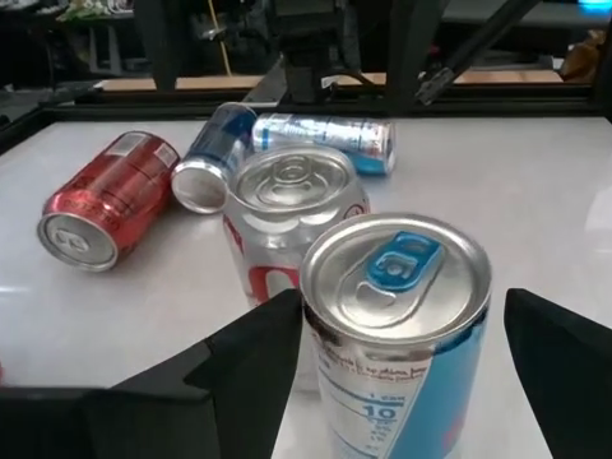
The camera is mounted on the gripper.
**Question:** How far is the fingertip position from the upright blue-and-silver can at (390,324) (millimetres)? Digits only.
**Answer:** 15

